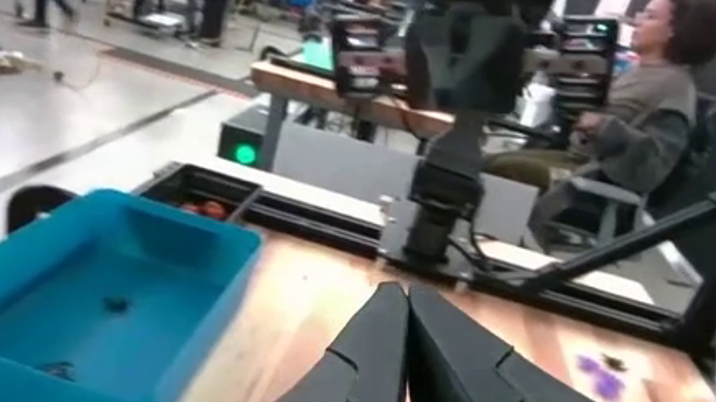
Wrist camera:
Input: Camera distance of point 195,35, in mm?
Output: 5588
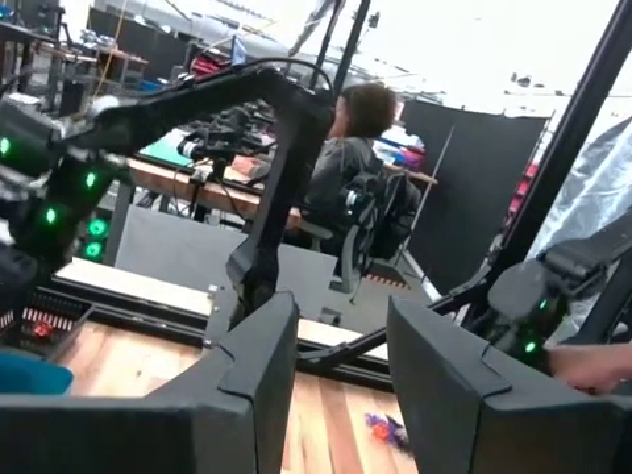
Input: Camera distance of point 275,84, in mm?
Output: 535
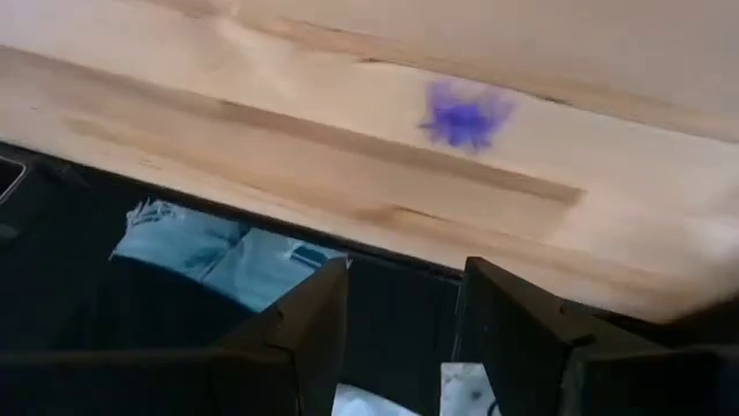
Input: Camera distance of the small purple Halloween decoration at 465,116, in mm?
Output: 123
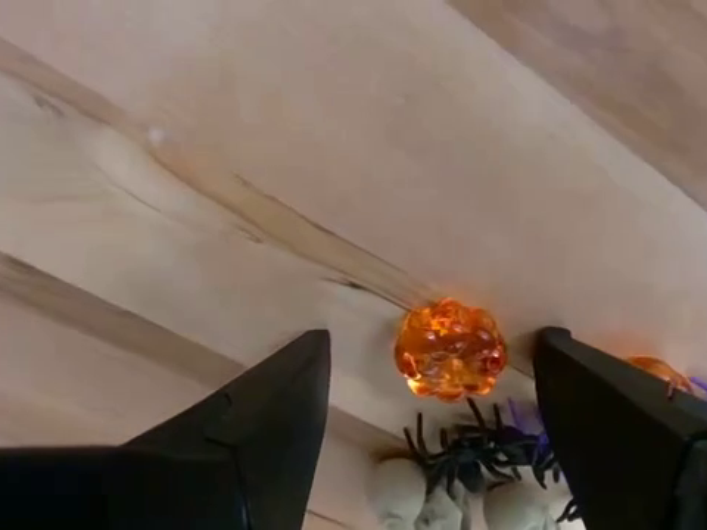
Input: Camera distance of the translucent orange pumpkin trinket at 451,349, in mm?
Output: 97
